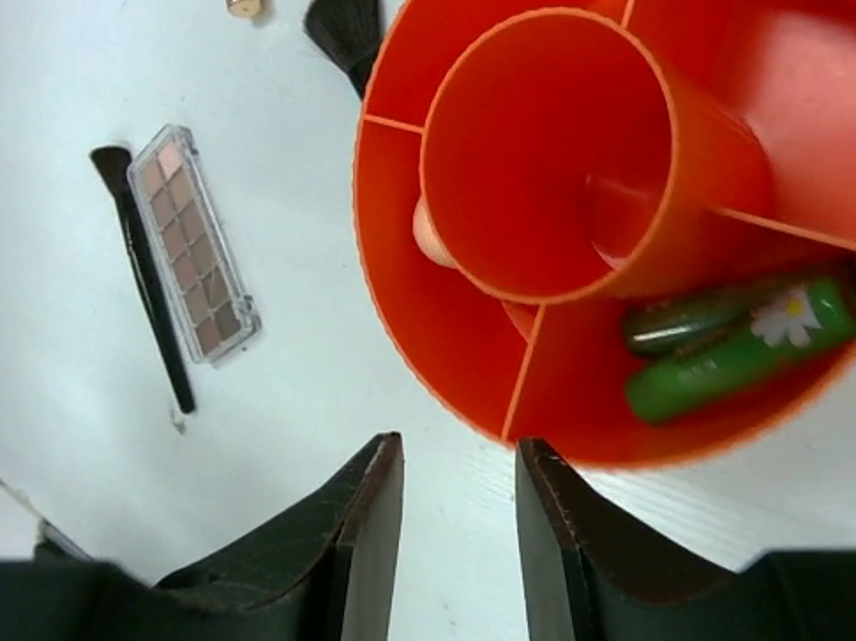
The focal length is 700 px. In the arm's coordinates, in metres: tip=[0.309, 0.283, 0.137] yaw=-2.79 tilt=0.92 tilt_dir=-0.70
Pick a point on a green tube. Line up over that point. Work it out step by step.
Green tube: pixel (818, 316)
Going straight down, the gripper lands at: (571, 411)
Offset right in the image ≈ 0.061 m
Offset up in the image ≈ 0.027 m
Image right, in the arm's axes = (cos(yaw), sin(yaw)) = (cos(-2.79), sin(-2.79)) = (-0.939, -0.344)
Image up, in the arm's axes = (-sin(yaw), cos(yaw)) = (0.344, -0.939)
Move = offset right × image right + offset up × image up = 0.061 × (-0.939, -0.344) + 0.027 × (0.344, -0.939) = (-0.048, -0.046) m
New position = tip + move = (0.309, 0.283) + (-0.048, -0.046) = (0.261, 0.237) m
Length of the move = √((-0.048)² + (-0.046)²) = 0.066 m
Lined up already (within 0.02 m)? 0.066 ≥ 0.02, so no
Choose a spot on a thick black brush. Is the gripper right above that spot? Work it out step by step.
Thick black brush: pixel (343, 16)
Going straight down, the gripper lands at: (571, 411)
Offset right in the image ≈ -0.139 m
Offset up in the image ≈ 0.156 m
Image right, in the arm's axes = (cos(yaw), sin(yaw)) = (cos(-2.79), sin(-2.79)) = (-0.939, -0.344)
Image up, in the arm's axes = (-sin(yaw), cos(yaw)) = (0.344, -0.939)
Move = offset right × image right + offset up × image up = -0.139 × (-0.939, -0.344) + 0.156 × (0.344, -0.939) = (0.184, -0.099) m
New position = tip + move = (0.309, 0.283) + (0.184, -0.099) = (0.493, 0.184) m
Length of the move = √(0.184² + (-0.099)²) = 0.209 m
Lined up (within 0.02 m)? 0.209 ≥ 0.02, so no
